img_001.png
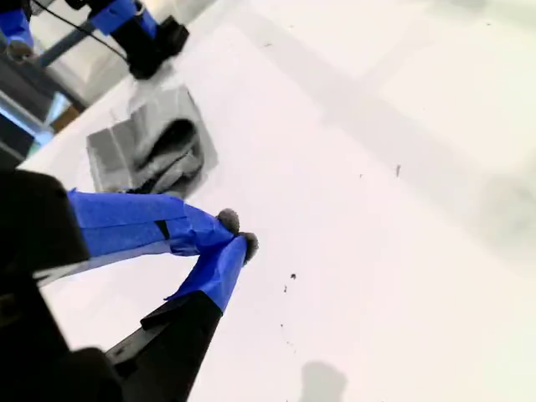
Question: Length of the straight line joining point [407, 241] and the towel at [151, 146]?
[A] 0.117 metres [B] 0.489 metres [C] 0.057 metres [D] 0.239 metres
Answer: D

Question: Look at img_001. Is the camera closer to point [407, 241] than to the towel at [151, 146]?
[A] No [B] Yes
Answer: B

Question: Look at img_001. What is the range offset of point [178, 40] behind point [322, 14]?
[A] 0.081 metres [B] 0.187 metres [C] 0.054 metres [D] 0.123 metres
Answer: B

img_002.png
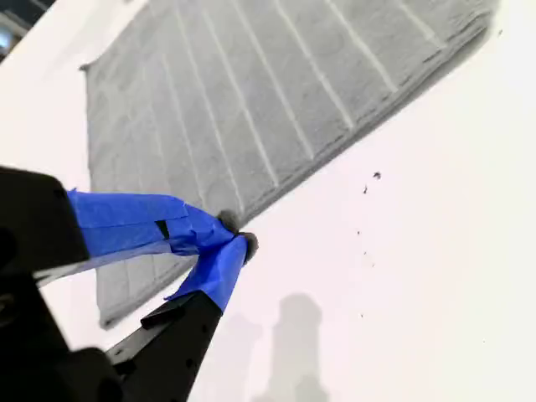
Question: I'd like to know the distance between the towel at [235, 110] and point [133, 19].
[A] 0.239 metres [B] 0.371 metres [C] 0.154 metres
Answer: A

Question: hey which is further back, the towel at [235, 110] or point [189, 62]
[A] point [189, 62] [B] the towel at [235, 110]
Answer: A

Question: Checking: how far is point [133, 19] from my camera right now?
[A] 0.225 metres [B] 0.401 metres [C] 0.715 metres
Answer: B

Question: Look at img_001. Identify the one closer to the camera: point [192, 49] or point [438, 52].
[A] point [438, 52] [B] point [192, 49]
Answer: A

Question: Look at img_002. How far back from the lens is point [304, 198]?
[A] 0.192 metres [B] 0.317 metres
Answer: A

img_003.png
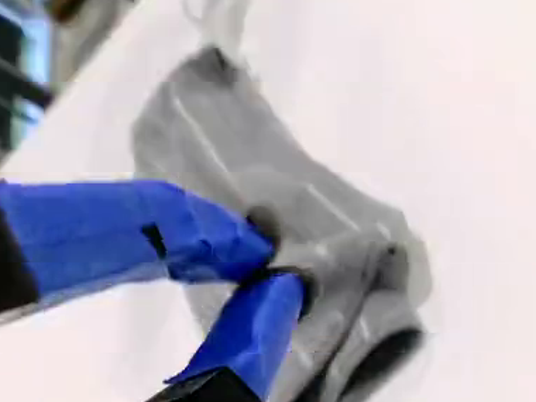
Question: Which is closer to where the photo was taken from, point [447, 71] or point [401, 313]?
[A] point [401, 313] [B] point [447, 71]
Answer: A

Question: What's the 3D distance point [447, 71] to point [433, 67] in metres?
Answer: 0.011 metres

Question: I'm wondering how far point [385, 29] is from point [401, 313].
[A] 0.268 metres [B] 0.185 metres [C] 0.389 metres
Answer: B

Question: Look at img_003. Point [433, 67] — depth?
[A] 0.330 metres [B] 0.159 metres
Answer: A

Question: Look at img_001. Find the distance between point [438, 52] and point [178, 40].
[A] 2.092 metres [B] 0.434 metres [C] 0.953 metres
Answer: B

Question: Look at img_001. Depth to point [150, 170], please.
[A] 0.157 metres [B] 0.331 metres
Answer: B

